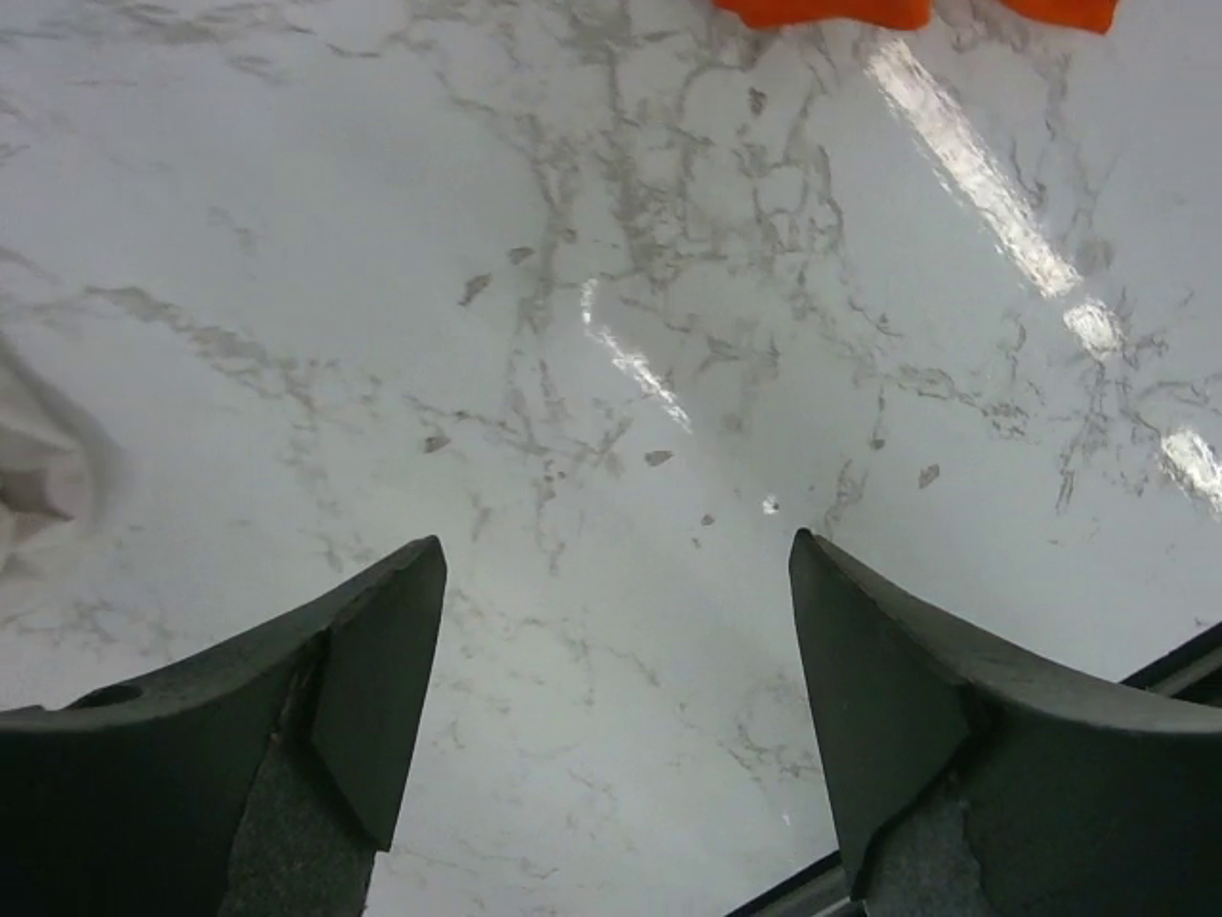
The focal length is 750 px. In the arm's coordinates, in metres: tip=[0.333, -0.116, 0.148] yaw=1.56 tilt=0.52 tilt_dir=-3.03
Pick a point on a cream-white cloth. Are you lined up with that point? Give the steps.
Cream-white cloth: pixel (44, 469)
Where the gripper would land: (644, 380)
Gap right in the picture ≈ -0.219 m
Gap up in the picture ≈ -0.027 m
Picture right, in the arm's axes = (cos(yaw), sin(yaw)) = (cos(1.56), sin(1.56)) = (0.011, 1.000)
Picture up, in the arm's axes = (-sin(yaw), cos(yaw)) = (-1.000, 0.011)
Move = gap right × picture right + gap up × picture up = -0.219 × (0.011, 1.000) + (-0.027) × (-1.000, 0.011) = (0.025, -0.219) m
Goal = tip + move = (0.333, -0.116) + (0.025, -0.219) = (0.358, -0.335) m
Length of the move = √(0.025² + (-0.219)²) = 0.220 m
Lined up (within 0.02 m)? 0.220 ≥ 0.02, so no
